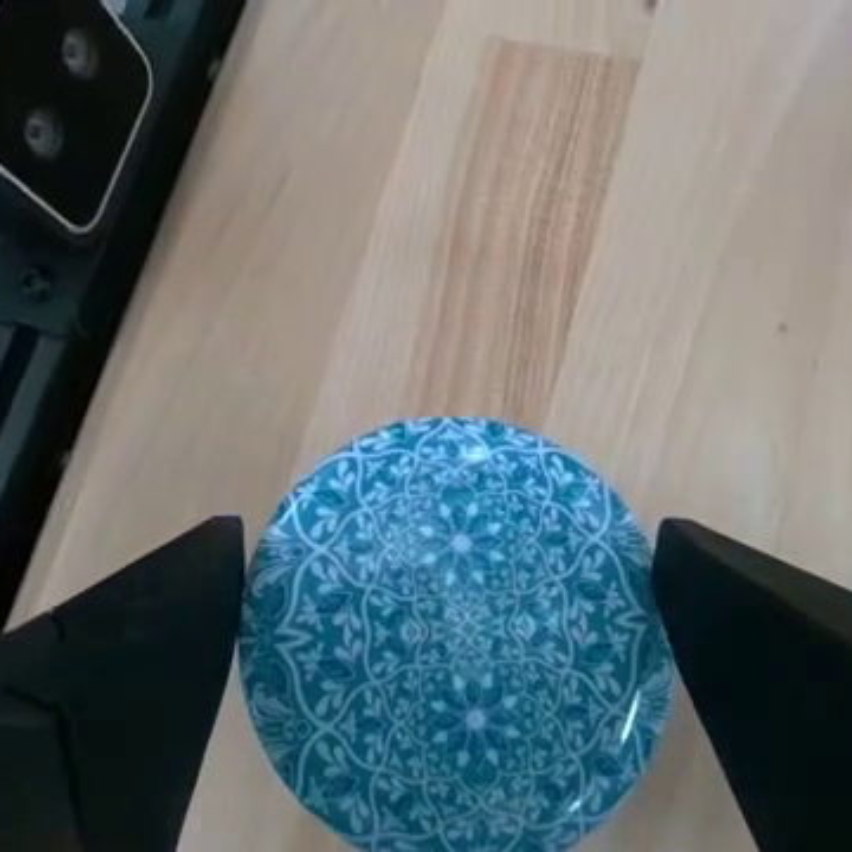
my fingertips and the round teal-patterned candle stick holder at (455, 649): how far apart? 1.5 centimeters
